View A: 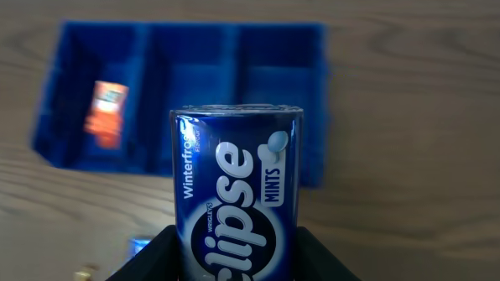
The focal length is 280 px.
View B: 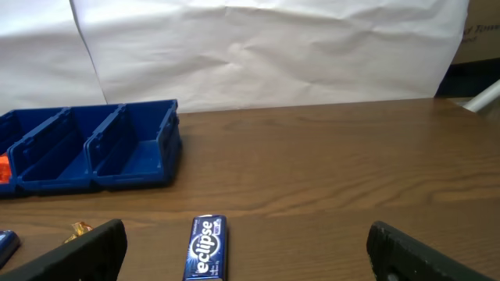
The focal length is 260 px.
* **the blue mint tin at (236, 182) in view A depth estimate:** 0.071 m
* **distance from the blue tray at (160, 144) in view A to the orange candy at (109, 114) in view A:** 0.068 m
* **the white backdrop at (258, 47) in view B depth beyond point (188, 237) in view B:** 0.251 m
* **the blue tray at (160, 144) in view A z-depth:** 0.340 m
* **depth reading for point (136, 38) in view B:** 0.530 m
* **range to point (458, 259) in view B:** 0.262 m
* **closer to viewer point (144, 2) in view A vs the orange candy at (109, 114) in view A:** the orange candy at (109, 114) in view A
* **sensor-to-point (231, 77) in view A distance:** 0.283 m
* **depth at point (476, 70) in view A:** 0.355 m
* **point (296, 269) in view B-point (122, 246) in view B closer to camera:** point (122, 246) in view B
